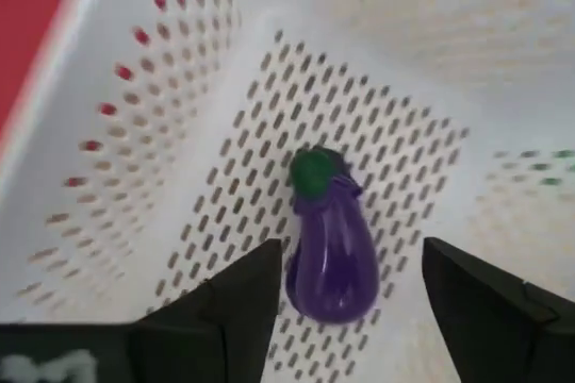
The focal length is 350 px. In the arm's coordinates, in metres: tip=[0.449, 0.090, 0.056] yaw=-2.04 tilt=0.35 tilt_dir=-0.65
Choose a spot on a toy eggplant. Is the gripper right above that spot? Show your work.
Toy eggplant: pixel (331, 280)
Spot straight below the gripper: (344, 242)
Gap right in the image ≈ -0.004 m
Gap up in the image ≈ -0.013 m
Image right, in the arm's axes = (cos(yaw), sin(yaw)) = (cos(-2.04), sin(-2.04)) = (-0.452, -0.892)
Image up, in the arm's axes = (-sin(yaw), cos(yaw)) = (0.892, -0.452)
Move = gap right × image right + gap up × image up = -0.004 × (-0.452, -0.892) + (-0.013) × (0.892, -0.452) = (-0.010, 0.009) m
Target = tip + move = (0.449, 0.090) + (-0.010, 0.009) = (0.439, 0.099) m
Distance to move = √((-0.010)² + 0.009²) = 0.013 m
Lined up (within 0.02 m)? 0.013 < 0.02, so yes
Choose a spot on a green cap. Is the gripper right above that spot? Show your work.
Green cap: pixel (312, 166)
Spot straight below the gripper: (344, 242)
Gap right in the image ≈ -0.011 m
Gap up in the image ≈ 0.028 m
Image right, in the arm's axes = (cos(yaw), sin(yaw)) = (cos(-2.04), sin(-2.04)) = (-0.452, -0.892)
Image up, in the arm's axes = (-sin(yaw), cos(yaw)) = (0.892, -0.452)
Move = gap right × image right + gap up × image up = -0.011 × (-0.452, -0.892) + 0.028 × (0.892, -0.452) = (0.030, -0.003) m
Target = tip + move = (0.449, 0.090) + (0.030, -0.003) = (0.479, 0.087) m
Distance to move = √(0.030² + (-0.003)²) = 0.030 m
Lined up (within 0.02 m)? 0.030 ≥ 0.02, so no
